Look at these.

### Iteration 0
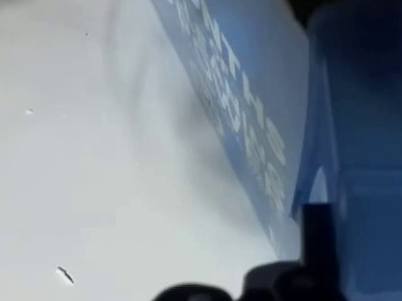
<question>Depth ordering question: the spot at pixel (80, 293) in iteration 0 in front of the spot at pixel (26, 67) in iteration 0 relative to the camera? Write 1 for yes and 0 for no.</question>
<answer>1</answer>

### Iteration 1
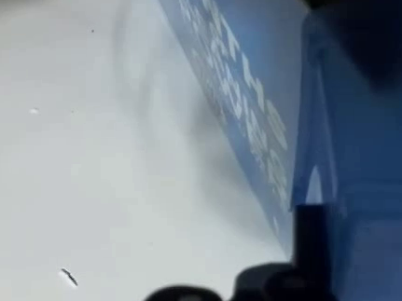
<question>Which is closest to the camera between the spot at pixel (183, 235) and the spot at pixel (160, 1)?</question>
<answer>spot at pixel (183, 235)</answer>
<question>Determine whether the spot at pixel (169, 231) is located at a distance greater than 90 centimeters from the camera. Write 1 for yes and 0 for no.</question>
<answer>0</answer>
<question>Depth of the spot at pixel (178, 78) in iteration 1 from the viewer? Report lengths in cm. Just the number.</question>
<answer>44.0</answer>
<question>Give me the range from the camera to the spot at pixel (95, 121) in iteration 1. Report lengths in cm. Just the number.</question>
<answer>43.1</answer>
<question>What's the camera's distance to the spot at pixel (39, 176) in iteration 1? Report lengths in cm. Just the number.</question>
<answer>41.7</answer>
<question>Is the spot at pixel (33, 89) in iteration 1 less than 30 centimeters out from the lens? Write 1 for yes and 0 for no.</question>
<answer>0</answer>
